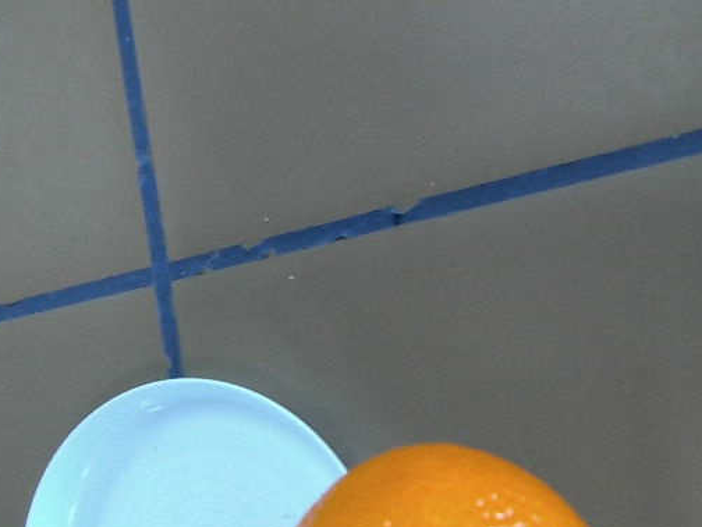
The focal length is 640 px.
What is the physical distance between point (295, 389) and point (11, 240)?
0.189m

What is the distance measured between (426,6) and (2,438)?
31.8cm

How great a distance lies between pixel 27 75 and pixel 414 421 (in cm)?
29.1

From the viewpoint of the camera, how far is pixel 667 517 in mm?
251

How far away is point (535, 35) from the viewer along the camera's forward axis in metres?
0.280

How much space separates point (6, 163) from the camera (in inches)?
14.74

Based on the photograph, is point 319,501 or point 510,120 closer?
point 319,501

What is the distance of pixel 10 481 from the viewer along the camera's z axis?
1.172ft

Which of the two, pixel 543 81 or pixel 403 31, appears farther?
pixel 403 31

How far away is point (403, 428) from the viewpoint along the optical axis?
0.943 feet

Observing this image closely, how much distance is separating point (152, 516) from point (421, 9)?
27.7 centimetres

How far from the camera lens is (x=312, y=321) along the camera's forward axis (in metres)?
0.306

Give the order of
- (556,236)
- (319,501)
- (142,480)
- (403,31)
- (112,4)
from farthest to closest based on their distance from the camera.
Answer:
(112,4)
(142,480)
(403,31)
(556,236)
(319,501)

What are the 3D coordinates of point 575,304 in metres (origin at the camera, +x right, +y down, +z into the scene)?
(0.095, 0.017, 0.268)

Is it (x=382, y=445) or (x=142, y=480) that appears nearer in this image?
(x=382, y=445)

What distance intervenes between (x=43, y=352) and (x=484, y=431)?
23.7cm

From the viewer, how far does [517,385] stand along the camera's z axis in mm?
273

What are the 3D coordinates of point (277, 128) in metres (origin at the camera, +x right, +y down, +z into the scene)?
(-0.036, -0.067, 0.319)

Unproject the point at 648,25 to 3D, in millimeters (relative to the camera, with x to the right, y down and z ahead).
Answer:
(126, -101, 265)

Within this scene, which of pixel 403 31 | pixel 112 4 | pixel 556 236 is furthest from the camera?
pixel 112 4

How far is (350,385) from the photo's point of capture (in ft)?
0.975

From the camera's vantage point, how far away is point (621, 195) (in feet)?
0.867

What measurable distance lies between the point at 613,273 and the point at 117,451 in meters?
0.250
